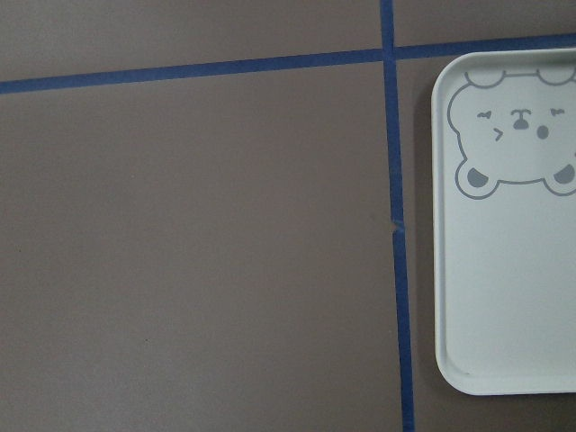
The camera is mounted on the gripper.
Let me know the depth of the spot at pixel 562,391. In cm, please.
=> I'd estimate 33.3 cm.
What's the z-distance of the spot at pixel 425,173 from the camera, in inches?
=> 13.2 in from the camera.
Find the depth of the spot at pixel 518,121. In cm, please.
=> Somewhere near 32.6 cm.
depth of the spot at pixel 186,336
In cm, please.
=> I'd say 35.3 cm.
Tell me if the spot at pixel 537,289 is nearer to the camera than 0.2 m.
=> No
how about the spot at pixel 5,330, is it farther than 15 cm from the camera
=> Yes
